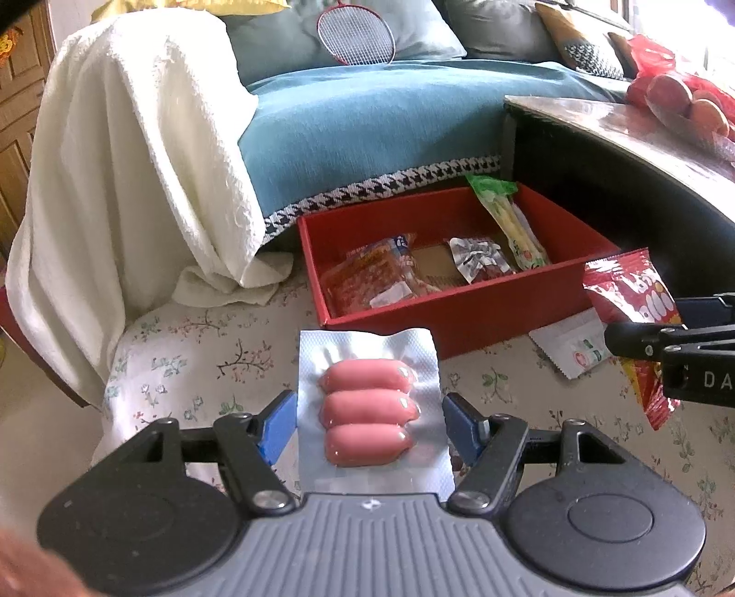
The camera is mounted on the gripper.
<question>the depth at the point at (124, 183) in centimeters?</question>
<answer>25.1</answer>
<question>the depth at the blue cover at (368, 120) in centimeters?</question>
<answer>33.5</answer>
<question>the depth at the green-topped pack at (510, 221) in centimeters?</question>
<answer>35.7</answer>
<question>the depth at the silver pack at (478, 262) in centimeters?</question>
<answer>32.9</answer>
